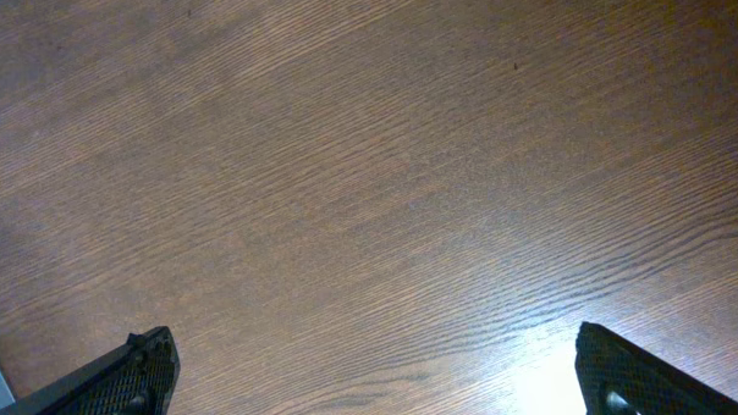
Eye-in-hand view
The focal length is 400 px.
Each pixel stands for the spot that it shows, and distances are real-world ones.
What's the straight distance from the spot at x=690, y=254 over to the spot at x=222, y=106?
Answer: About 0.385 m
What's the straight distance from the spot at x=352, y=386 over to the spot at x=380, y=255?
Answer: About 0.106 m
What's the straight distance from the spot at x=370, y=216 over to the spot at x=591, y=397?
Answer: About 0.235 m
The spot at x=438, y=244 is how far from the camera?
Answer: About 0.311 m
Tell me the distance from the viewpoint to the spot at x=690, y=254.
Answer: About 0.307 m
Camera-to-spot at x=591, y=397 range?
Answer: About 0.085 m
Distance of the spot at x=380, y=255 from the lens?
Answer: About 0.313 m
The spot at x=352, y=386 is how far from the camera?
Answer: About 0.315 m
